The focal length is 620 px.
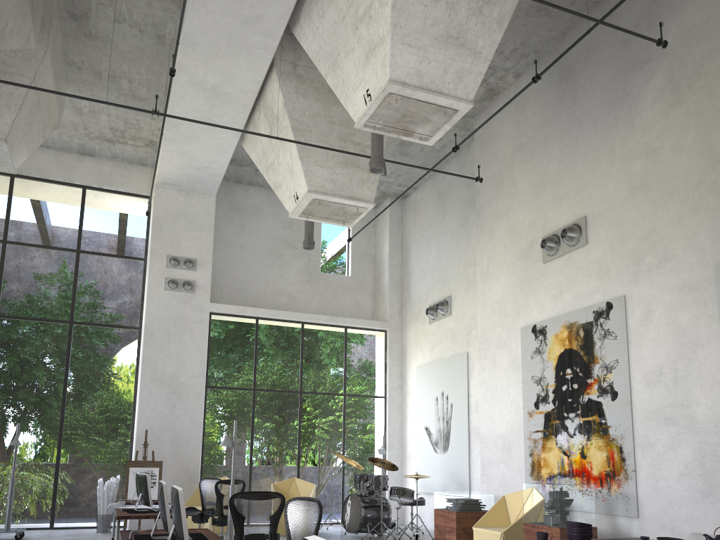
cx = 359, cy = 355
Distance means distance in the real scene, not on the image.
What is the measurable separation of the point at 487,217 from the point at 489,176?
2.69 feet

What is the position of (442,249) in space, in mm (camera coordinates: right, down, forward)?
(1951, -2501, 14581)

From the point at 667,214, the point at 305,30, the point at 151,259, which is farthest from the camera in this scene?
the point at 151,259

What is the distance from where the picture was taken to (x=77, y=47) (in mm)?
10784

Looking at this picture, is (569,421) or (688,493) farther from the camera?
(569,421)

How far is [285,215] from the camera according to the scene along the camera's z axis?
1630cm

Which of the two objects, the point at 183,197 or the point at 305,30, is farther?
the point at 183,197

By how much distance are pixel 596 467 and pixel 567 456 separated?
0.63m

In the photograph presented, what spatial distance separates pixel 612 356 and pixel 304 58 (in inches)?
273

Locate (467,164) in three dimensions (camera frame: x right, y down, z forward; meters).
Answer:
(2.40, -4.29, 13.83)

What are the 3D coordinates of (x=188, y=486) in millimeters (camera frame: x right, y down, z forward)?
(-3765, 2866, 13582)

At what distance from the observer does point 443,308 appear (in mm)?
14065

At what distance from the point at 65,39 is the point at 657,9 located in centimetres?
939

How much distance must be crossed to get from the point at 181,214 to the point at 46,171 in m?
3.21

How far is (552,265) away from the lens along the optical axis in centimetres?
1013

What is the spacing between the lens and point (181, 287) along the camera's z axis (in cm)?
1419

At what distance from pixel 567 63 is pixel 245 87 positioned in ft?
17.7

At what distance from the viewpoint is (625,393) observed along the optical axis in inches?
333

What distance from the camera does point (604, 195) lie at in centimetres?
915

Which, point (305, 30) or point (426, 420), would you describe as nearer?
point (305, 30)

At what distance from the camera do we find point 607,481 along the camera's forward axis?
8632mm

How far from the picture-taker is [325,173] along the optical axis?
1020 centimetres

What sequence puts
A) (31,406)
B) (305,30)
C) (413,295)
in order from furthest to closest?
(31,406)
(413,295)
(305,30)
